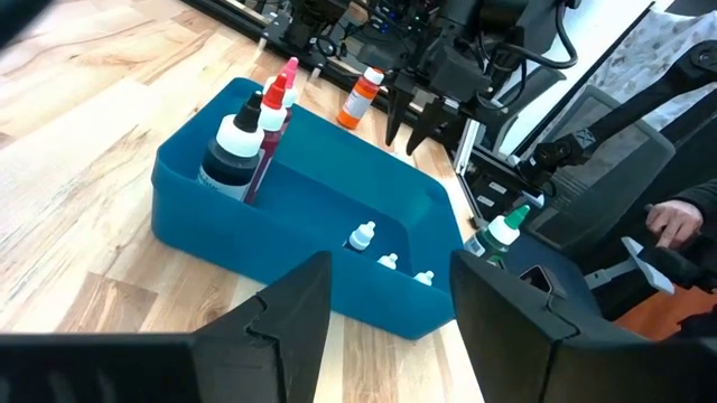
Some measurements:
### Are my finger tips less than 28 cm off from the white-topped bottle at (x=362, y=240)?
yes

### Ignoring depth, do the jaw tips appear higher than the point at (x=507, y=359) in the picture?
yes

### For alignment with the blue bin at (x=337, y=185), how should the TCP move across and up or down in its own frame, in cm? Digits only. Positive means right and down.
[-3.8, 6.8]

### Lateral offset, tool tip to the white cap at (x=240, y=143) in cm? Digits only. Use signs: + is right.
-8.6

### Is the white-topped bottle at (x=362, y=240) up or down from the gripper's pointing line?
down

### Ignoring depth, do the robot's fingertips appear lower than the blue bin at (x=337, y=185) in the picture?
yes

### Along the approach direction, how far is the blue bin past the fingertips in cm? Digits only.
31.0

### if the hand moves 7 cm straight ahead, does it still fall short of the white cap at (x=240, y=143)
yes

